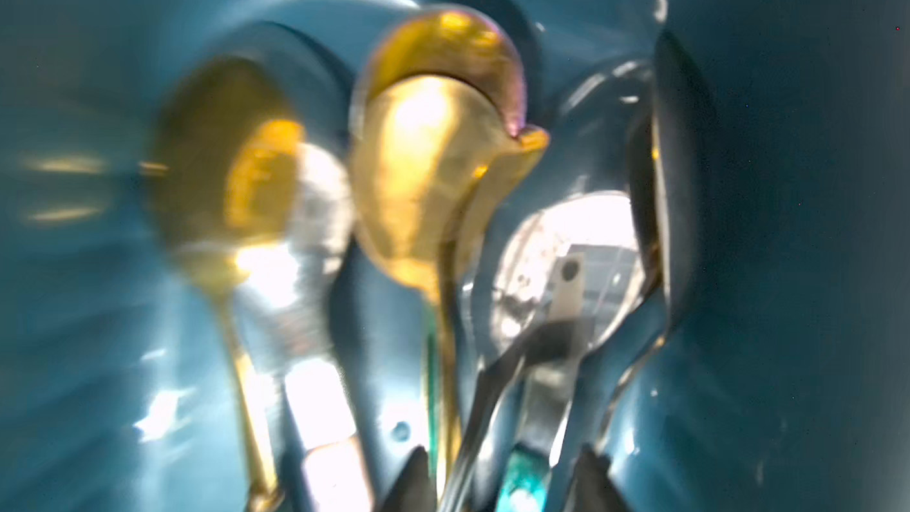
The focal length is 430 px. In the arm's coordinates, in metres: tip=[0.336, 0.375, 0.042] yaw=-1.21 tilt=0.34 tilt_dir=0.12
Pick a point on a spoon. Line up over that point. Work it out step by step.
Spoon: pixel (573, 259)
Spot straight below the gripper: (489, 447)
Error right in the picture ≈ 0.018 m
Error up in the picture ≈ 0.043 m
Picture right, in the arm's axes = (cos(yaw), sin(yaw)) = (cos(-1.21), sin(-1.21)) = (0.353, -0.936)
Picture up, in the arm's axes = (-sin(yaw), cos(yaw)) = (0.936, 0.353)
Move = error right × picture right + error up × picture up = 0.018 × (0.353, -0.936) + 0.043 × (0.936, 0.353) = (0.047, -0.002) m
Goal = tip + move = (0.336, 0.375) + (0.047, -0.002) = (0.383, 0.373) m
Distance to move = √(0.047² + (-0.002)²) = 0.047 m
Lined up before the move (within 0.02 m)? 0.047 ≥ 0.02, so no
